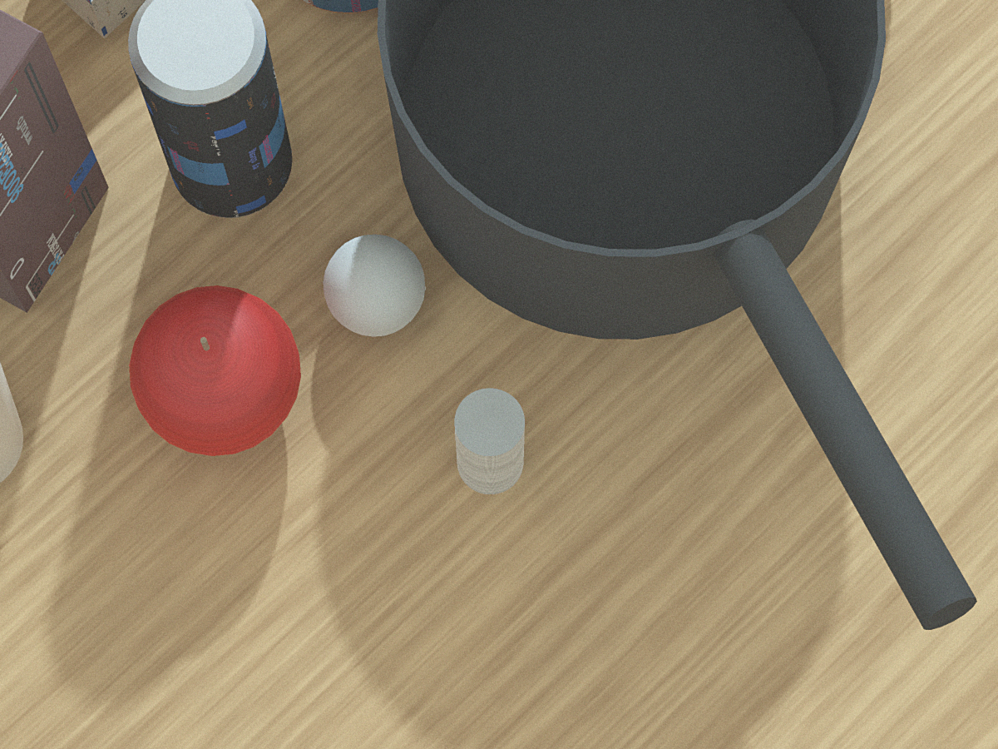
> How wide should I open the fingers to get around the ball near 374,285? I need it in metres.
0.042 meters
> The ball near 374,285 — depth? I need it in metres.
1.014 meters
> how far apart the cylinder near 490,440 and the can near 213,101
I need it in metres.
0.171 meters
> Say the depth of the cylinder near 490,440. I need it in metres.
0.973 meters
